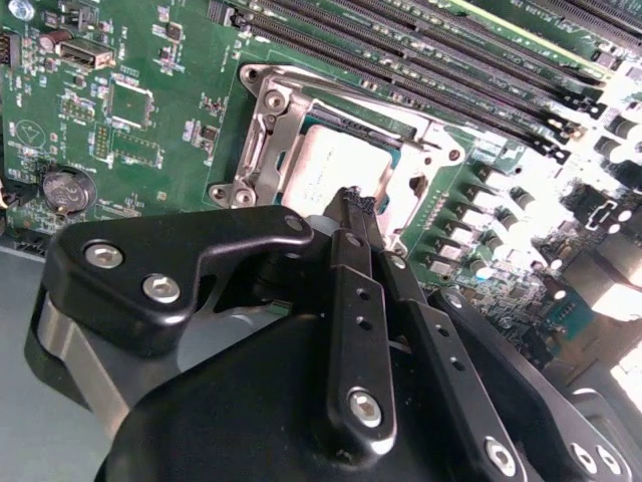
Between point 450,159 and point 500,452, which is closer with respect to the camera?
point 500,452

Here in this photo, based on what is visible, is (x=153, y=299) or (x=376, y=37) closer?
(x=153, y=299)

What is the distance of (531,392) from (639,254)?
0.137m

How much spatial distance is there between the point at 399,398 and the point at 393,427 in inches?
0.63

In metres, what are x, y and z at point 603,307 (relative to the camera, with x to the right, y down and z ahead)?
(0.136, 0.033, 0.189)

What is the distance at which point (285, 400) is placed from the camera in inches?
2.65

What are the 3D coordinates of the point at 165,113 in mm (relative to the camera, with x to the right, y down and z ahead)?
(-66, -53, 169)

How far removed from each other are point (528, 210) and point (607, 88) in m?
0.058

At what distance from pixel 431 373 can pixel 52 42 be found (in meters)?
0.167

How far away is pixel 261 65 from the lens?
0.157 meters

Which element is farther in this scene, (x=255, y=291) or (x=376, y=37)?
(x=376, y=37)

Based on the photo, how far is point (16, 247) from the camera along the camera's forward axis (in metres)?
0.197

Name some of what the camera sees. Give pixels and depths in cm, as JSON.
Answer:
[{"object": "cpu cover", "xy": [262, 126], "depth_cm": 16.6}]

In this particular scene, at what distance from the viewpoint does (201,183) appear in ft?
0.608

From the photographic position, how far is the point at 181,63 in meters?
0.158

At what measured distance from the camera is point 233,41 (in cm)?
15.4

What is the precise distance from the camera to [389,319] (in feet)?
0.341

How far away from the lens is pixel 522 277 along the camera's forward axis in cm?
21.5
